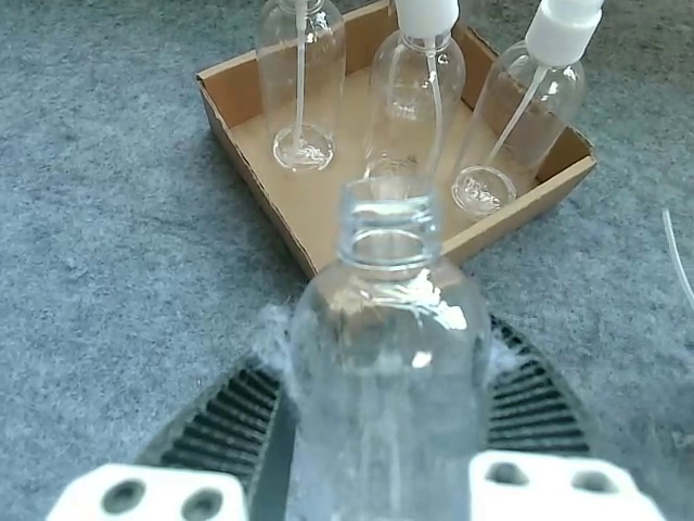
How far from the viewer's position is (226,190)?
28.0 centimetres

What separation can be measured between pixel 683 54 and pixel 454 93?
244mm

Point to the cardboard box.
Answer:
(233, 118)

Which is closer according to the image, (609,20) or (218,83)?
(218,83)

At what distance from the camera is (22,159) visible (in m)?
0.283

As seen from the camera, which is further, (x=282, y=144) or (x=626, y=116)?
(x=626, y=116)

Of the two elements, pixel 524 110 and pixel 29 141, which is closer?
pixel 524 110

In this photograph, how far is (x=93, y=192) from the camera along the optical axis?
27.5 centimetres

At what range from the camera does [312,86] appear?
23.3cm

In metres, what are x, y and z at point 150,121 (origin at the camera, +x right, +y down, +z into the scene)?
(-0.120, -0.084, 0.301)

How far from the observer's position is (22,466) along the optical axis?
0.210 meters

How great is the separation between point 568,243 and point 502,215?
6.9 cm

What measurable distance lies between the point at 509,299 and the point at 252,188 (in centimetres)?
15.0

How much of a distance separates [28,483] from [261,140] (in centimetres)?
20.7

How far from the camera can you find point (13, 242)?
0.259m

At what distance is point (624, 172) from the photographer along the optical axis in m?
0.299

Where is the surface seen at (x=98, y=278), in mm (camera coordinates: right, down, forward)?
(-127, 10, 252)

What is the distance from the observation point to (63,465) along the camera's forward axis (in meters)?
0.211
